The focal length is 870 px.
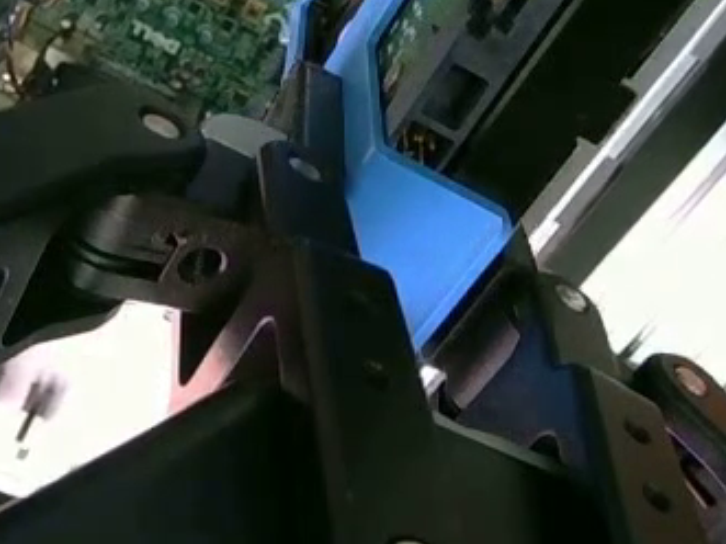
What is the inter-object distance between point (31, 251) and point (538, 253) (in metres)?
0.26

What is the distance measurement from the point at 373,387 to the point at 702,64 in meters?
0.25

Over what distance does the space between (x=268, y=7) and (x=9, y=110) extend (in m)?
0.35

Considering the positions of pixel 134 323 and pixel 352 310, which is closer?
pixel 352 310

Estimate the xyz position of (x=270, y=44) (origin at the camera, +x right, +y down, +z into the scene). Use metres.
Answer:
(-0.048, -0.118, 0.441)

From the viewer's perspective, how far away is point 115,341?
1.877 feet

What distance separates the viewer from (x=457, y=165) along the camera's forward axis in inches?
5.31

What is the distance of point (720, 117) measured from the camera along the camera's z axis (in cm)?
29.9

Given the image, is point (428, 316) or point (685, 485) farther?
point (428, 316)

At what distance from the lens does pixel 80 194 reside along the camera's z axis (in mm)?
92

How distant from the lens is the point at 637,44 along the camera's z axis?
0.407 feet

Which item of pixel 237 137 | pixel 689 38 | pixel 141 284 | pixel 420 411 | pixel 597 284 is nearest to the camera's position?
pixel 420 411

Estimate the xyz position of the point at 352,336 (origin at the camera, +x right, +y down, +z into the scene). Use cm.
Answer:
(-0.1, 0.6, 8.6)

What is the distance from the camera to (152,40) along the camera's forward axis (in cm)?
43.9

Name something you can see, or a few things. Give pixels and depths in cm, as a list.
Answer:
- blue carrier [428,242]: 12.9 cm

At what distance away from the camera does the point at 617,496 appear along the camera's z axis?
8.6 cm

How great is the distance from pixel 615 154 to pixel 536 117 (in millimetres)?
193

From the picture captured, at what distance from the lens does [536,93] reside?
0.13m
